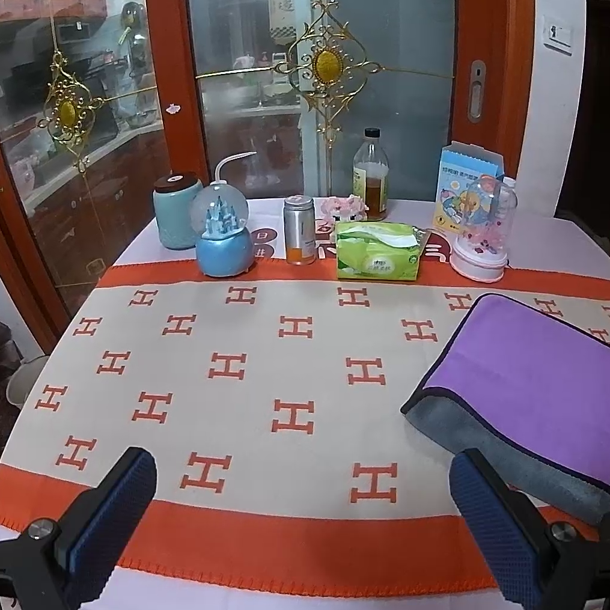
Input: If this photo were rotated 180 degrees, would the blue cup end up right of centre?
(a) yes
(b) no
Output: a
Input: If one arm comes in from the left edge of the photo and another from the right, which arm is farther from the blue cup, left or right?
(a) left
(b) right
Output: b
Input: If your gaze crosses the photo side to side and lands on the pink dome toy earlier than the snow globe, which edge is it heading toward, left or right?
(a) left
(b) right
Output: a
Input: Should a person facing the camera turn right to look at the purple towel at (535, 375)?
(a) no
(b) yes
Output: a
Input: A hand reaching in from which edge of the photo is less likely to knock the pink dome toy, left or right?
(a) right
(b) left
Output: b
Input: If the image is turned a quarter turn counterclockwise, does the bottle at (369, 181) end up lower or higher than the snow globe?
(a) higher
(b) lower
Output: a
